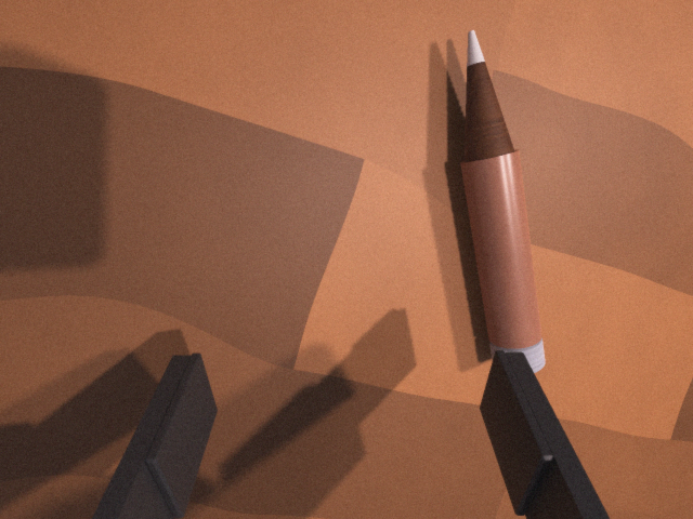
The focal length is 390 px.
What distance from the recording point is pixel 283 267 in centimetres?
11.6

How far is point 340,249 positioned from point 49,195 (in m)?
0.077

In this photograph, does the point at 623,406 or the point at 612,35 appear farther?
the point at 623,406

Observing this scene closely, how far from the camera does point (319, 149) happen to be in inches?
4.44

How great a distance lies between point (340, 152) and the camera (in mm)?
114

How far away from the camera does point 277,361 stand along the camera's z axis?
0.394ft

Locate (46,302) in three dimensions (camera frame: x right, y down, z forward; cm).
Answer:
(-7.8, 1.1, 10.0)

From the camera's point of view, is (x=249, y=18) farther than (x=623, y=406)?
No

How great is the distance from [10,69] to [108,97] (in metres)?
0.020

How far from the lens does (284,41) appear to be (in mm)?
105

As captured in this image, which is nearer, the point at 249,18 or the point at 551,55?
the point at 249,18

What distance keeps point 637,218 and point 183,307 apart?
16.7 centimetres

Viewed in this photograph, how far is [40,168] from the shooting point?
0.095m

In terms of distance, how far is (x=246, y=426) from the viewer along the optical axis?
12.1cm

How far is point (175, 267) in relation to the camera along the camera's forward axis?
0.352ft

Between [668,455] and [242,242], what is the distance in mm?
216

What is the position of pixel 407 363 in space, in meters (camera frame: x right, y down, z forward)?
(0.021, 0.036, 0.133)
